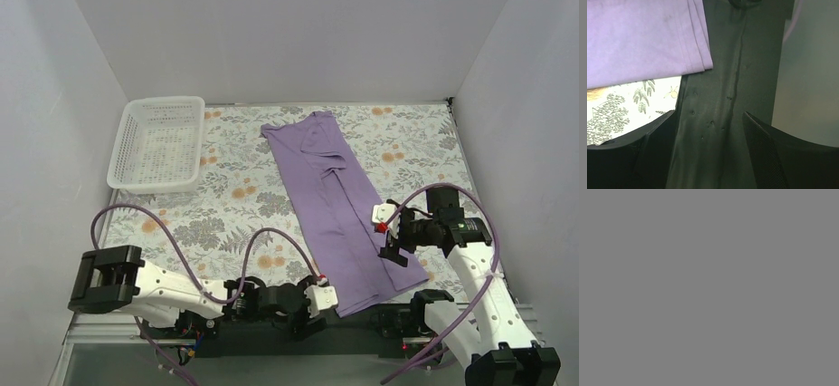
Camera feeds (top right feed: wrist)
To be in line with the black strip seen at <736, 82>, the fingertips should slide 3.4 cm right.
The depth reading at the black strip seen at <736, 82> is 19.8 cm.
